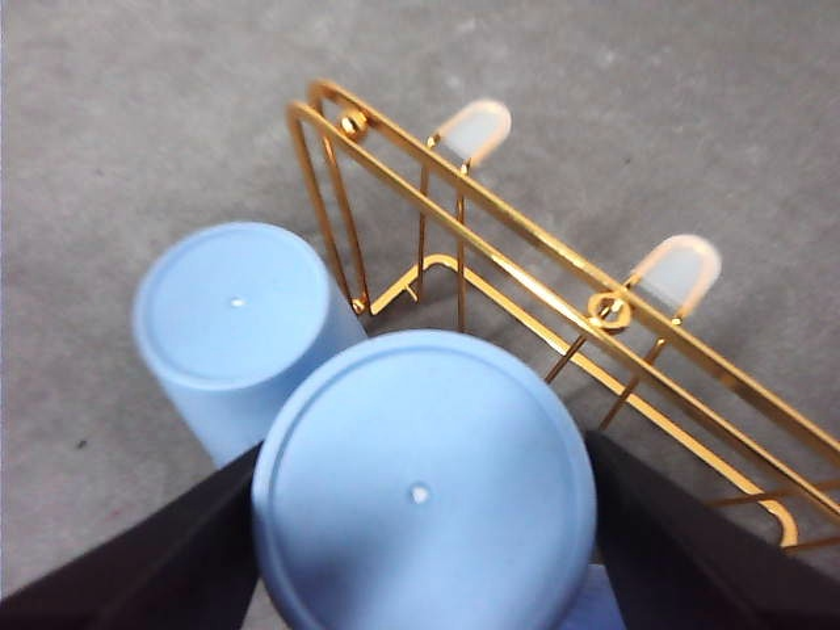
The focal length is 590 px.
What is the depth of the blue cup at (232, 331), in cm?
16.5
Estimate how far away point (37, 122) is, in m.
0.404
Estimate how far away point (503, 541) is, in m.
0.096
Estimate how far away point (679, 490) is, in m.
0.097
